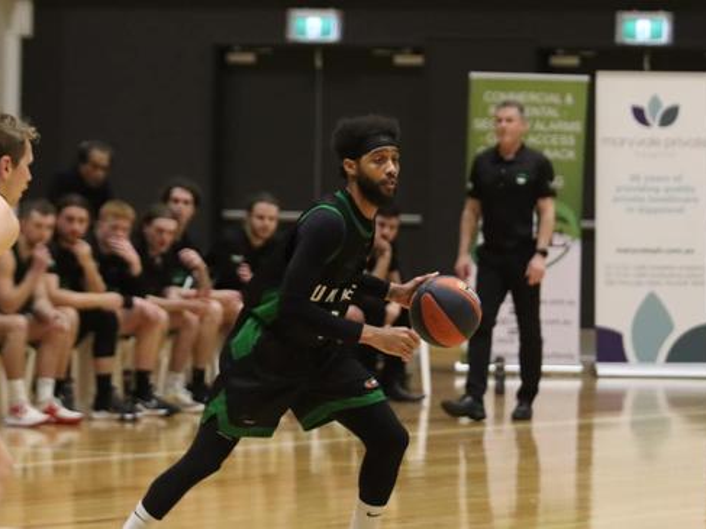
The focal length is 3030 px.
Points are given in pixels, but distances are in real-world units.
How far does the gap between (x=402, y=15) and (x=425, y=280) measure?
64.0 feet

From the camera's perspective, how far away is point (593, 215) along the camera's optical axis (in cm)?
2896

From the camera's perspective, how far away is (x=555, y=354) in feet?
78.5

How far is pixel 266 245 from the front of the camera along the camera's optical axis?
1872cm

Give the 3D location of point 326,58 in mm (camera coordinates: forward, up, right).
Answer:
(29312, 1994, -253)

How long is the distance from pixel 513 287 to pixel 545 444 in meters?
1.79

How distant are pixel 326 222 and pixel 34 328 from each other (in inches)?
317

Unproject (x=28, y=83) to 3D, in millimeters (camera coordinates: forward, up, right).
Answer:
(29263, 1752, -3140)

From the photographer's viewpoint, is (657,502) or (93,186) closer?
(657,502)

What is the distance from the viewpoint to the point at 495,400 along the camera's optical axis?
19829 millimetres

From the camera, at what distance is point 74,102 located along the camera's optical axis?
29.3 m

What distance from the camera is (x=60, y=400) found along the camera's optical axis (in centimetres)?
1742

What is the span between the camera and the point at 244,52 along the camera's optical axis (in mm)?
29311

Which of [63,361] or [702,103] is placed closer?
[63,361]

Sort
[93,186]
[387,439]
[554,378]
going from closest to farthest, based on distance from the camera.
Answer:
[387,439], [93,186], [554,378]

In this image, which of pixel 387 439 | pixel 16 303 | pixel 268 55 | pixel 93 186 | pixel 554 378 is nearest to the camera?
pixel 387 439

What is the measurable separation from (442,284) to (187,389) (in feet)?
32.5

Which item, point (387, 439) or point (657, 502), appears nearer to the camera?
point (387, 439)

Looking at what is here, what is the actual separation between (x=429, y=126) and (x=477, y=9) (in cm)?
122

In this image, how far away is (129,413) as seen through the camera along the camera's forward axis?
686 inches

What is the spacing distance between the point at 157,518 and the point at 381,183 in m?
1.21

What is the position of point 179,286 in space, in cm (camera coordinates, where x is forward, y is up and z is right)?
(1905, -14, -109)

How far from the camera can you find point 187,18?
1145 inches
